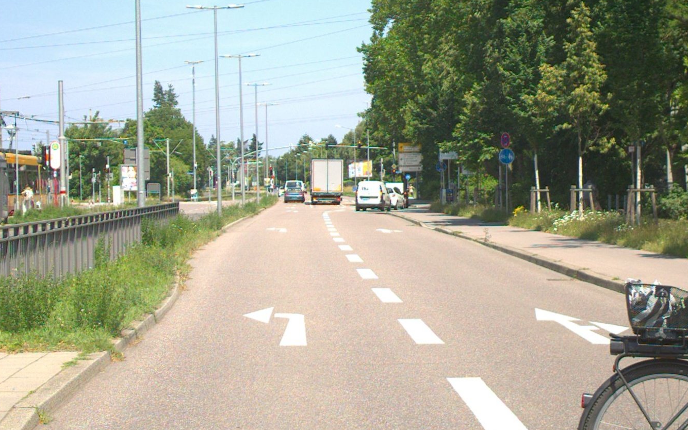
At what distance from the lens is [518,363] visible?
1485 centimetres

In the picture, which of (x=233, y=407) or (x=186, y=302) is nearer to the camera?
(x=233, y=407)

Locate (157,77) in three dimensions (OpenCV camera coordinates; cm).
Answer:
(-442, -323, 4168)

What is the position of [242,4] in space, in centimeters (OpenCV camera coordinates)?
(-410, -842, 7119)

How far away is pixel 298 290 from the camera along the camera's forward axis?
25.0 meters

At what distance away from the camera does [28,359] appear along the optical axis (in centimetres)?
1405

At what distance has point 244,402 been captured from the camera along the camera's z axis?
12.1 meters

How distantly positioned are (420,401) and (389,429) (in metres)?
1.37

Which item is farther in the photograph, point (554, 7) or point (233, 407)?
point (554, 7)

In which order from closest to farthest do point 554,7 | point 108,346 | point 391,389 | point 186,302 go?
point 391,389, point 108,346, point 186,302, point 554,7

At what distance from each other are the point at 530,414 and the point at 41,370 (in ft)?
12.5

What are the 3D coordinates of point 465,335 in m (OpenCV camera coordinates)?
(1.21, 1.19, 17.55)

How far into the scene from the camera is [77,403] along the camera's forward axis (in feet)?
38.9

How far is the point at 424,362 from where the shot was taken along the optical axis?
48.8ft

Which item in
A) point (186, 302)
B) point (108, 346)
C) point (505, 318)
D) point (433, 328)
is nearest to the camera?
point (108, 346)

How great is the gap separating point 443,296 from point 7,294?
929 cm

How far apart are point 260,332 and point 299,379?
435 centimetres

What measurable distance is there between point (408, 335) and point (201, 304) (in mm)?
4908

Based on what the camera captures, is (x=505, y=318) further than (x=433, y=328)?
Yes

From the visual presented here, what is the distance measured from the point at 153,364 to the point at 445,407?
3.67 m

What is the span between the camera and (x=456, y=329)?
18351 mm

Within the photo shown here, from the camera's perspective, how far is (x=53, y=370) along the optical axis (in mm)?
13153

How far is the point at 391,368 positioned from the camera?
14466mm
